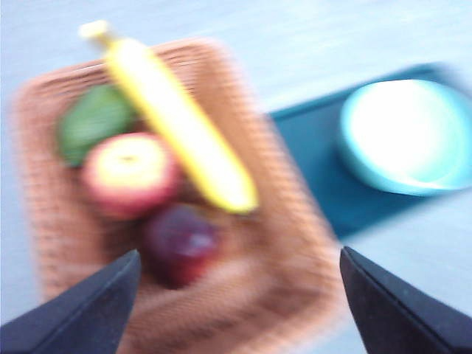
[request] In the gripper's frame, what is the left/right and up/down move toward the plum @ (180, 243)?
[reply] 4.4cm to the left and 5.5cm down
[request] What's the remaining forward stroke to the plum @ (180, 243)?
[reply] 10.0cm
